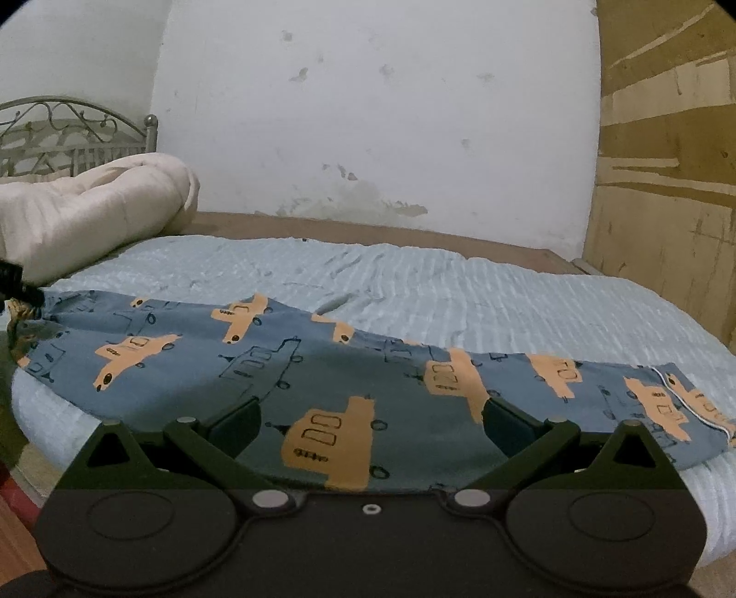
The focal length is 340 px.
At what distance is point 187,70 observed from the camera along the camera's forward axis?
1352mm

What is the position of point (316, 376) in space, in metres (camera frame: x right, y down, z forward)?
(-0.039, 0.042, 0.235)

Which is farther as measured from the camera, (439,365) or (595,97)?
(595,97)

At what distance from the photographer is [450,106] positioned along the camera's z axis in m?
1.26

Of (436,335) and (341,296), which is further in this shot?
(341,296)

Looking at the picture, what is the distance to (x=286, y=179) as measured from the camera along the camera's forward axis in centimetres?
151.4

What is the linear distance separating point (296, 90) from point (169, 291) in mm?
1403

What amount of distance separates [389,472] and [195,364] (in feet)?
0.53

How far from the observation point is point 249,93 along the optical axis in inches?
54.12

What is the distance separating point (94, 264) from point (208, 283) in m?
0.34

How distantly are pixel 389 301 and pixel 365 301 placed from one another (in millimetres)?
30

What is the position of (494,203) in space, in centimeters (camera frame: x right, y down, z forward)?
(53.6, -49.8, 138.6)

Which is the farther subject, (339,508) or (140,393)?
(140,393)

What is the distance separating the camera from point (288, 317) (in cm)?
31.5

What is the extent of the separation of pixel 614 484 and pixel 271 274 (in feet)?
1.67

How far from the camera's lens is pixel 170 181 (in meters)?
0.83

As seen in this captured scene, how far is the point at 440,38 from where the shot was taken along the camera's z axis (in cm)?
114.5

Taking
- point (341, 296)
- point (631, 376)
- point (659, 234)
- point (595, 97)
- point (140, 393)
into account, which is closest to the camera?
point (140, 393)

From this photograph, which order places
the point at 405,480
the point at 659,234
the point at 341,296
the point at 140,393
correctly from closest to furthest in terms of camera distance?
1. the point at 405,480
2. the point at 140,393
3. the point at 341,296
4. the point at 659,234

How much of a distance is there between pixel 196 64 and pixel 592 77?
204.2cm

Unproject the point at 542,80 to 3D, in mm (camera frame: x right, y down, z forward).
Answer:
(758, -1058, 1126)

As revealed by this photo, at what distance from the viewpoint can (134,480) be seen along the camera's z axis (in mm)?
49

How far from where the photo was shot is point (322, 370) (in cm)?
24.5
